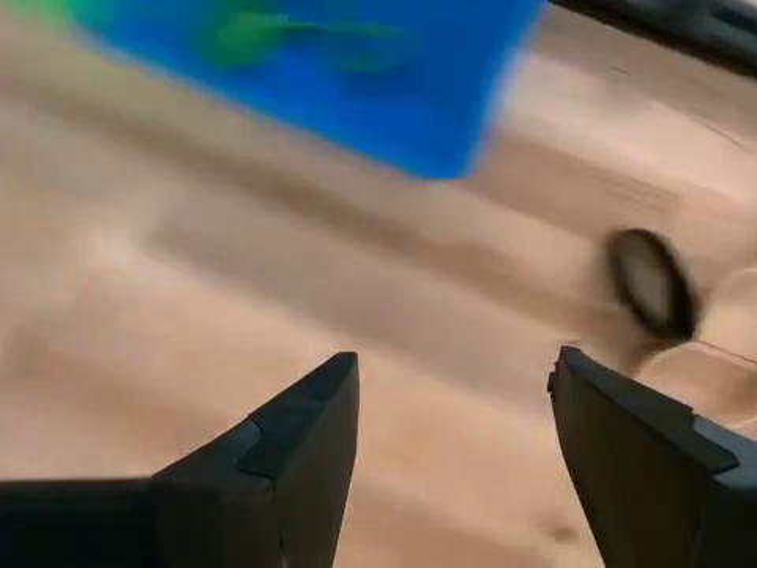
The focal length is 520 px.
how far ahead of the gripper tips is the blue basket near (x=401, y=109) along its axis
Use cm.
15.5 cm
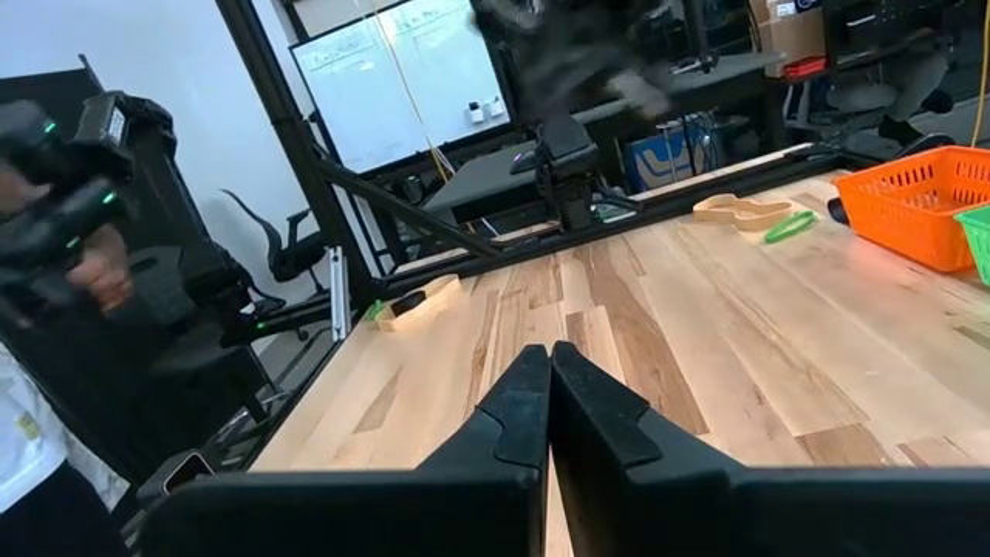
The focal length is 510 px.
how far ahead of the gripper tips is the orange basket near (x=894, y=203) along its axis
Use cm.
31.9 cm
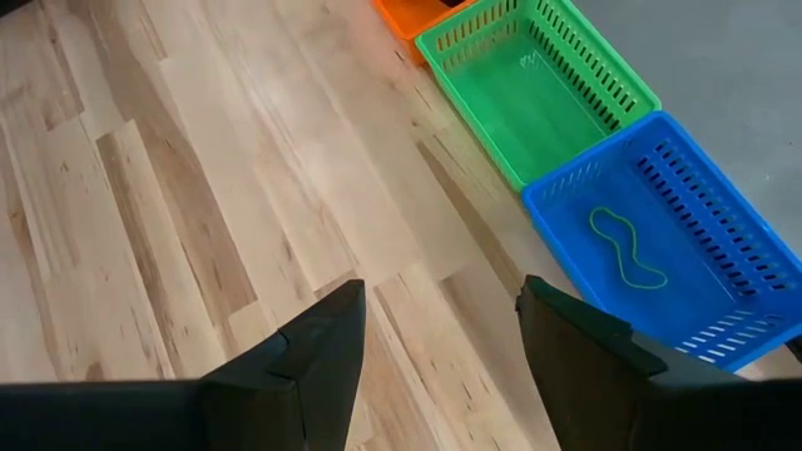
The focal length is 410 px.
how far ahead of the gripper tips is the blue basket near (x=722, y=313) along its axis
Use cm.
14.7 cm
